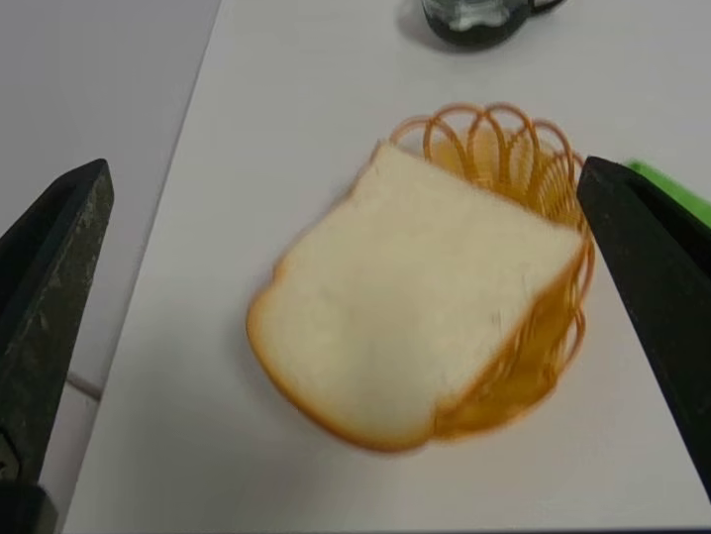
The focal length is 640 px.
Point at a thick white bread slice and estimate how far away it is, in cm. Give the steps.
Position in the image: (388, 310)
Opposite edges: (318, 223), (490, 362)
Size in the image = √((490 − 318)² + (362 − 223)²) = 221 px
Physical size ≈ 10.0 cm
Depth = focal length × physical size ÷ size in the image = 640 × 10.0 ÷ 221 = 29.0 cm
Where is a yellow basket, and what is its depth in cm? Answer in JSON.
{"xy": [498, 147], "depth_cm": 35.8}
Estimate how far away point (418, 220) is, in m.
0.299
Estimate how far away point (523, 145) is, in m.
0.349
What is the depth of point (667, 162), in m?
0.355
